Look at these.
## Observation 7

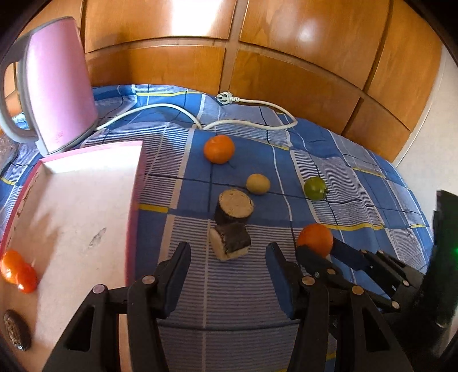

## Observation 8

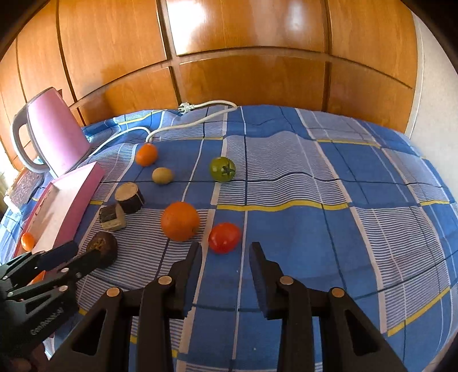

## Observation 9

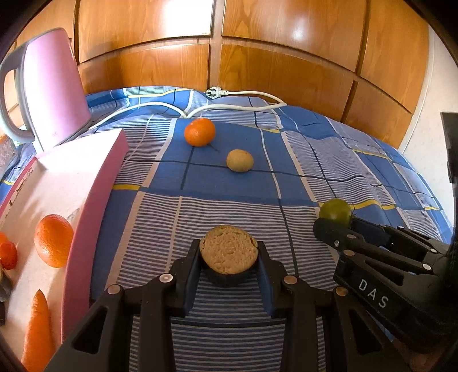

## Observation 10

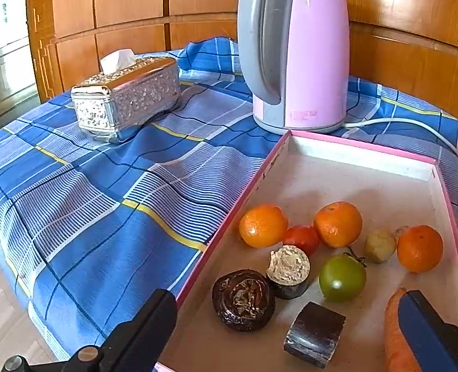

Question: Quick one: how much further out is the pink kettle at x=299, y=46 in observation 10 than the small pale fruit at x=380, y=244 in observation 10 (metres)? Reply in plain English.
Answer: Just about 0.128 metres.

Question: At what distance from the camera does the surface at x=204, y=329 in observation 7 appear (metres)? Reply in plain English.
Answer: Maybe 0.107 metres.

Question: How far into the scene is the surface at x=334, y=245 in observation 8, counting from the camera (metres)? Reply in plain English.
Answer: 0.147 metres, roughly.

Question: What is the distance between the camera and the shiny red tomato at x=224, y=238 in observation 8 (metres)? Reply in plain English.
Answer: 0.149 metres or so.

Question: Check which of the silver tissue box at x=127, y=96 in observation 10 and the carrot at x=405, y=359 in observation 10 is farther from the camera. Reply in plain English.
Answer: The farther one is the silver tissue box.

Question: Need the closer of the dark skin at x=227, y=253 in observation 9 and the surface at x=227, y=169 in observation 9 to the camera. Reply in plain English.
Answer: The closer one is the dark skin at x=227, y=253 in observation 9.

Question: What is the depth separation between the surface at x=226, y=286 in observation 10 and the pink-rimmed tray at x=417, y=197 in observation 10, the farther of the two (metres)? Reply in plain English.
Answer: It's 0.087 metres deeper.

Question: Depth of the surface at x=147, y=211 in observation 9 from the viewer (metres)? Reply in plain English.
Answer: It's 0.139 metres away.

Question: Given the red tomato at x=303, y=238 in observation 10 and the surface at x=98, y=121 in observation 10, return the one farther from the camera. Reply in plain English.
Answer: The surface at x=98, y=121 in observation 10 is more distant.

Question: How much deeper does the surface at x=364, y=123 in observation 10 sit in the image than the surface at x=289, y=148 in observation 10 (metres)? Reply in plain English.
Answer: By about 0.060 metres.

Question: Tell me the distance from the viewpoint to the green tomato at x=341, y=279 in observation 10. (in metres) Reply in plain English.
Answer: About 0.177 metres from the camera.

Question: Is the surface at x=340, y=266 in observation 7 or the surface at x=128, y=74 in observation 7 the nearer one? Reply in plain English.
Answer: The surface at x=340, y=266 in observation 7, it seems.

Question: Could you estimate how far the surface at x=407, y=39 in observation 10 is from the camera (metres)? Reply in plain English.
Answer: 0.424 metres from the camera.

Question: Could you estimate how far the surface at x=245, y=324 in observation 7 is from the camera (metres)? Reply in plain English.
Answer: The camera is 0.115 metres from the surface at x=245, y=324 in observation 7.

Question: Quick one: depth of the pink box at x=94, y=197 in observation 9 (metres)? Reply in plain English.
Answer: It's 0.109 metres away.

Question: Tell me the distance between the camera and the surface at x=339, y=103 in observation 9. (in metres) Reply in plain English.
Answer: Its depth is about 0.371 metres.

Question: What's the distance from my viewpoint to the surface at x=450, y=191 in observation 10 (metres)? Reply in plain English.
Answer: It's 0.289 metres away.

